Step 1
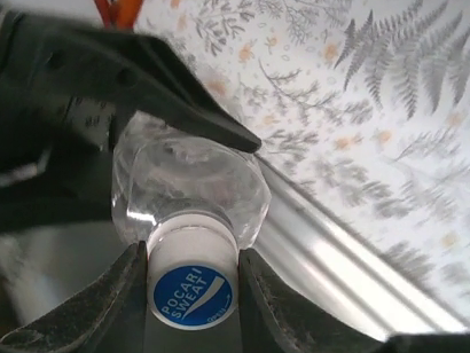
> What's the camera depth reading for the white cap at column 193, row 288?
The distance from the camera to the white cap at column 193, row 288 comes out to 13.1cm.
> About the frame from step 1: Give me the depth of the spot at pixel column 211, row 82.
Measured from the camera, the spot at pixel column 211, row 82 is 58.4cm away.
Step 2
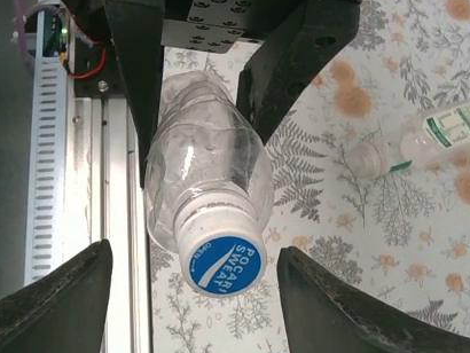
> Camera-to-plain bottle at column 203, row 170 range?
The distance between the lens and the plain bottle at column 203, row 170 is 17.7cm.
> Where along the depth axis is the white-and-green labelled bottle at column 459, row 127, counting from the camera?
The white-and-green labelled bottle at column 459, row 127 has a depth from the camera of 50.7cm.
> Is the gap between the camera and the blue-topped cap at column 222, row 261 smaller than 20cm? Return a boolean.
true
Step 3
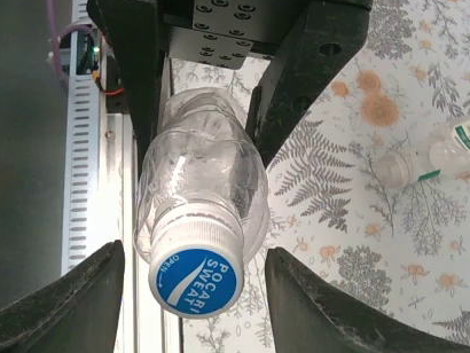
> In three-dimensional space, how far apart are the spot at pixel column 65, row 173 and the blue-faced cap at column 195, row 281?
In the real scene, the spot at pixel column 65, row 173 and the blue-faced cap at column 195, row 281 are separated by 44.0cm, point to point.
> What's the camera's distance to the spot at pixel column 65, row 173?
From the viewpoint of this photo, the spot at pixel column 65, row 173 is 52.7cm away.
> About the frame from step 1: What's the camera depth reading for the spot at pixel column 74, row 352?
The spot at pixel column 74, row 352 sits 6.0cm from the camera.
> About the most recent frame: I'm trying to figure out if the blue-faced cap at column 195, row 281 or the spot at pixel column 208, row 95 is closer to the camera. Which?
Of the blue-faced cap at column 195, row 281 and the spot at pixel column 208, row 95, the camera is closer to the blue-faced cap at column 195, row 281.
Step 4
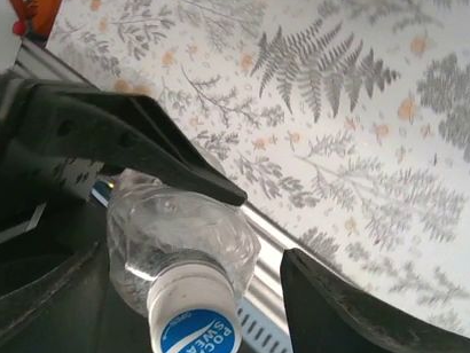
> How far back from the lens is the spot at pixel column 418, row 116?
From the lens, the spot at pixel column 418, row 116 is about 42.6cm away.
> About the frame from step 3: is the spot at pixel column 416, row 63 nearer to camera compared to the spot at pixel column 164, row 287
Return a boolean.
false
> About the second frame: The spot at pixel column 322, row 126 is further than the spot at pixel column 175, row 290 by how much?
Depth-wise, the spot at pixel column 322, row 126 exceeds the spot at pixel column 175, row 290 by 8.9cm.
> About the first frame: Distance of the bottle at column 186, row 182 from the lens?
Looking through the camera, the bottle at column 186, row 182 is about 16.6cm away.
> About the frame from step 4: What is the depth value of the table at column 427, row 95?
Relative to the camera, the table at column 427, row 95 sits at a depth of 42.3cm.
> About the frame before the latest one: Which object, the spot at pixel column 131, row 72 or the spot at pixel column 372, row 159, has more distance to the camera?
Ranking the spot at pixel column 131, row 72 and the spot at pixel column 372, row 159 by depth, the farther comes out as the spot at pixel column 372, row 159.
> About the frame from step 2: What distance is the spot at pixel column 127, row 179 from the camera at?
The z-distance from the camera to the spot at pixel column 127, row 179 is 50.7cm.
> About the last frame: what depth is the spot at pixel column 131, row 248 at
From where the picture was taken, the spot at pixel column 131, row 248 is about 18.1cm away.
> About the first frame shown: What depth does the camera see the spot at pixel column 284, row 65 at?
From where the picture was taken, the spot at pixel column 284, row 65 is about 50.8cm away.
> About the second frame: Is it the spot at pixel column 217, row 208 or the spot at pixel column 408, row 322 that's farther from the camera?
Out of the spot at pixel column 217, row 208 and the spot at pixel column 408, row 322, the one further from the camera is the spot at pixel column 217, row 208.
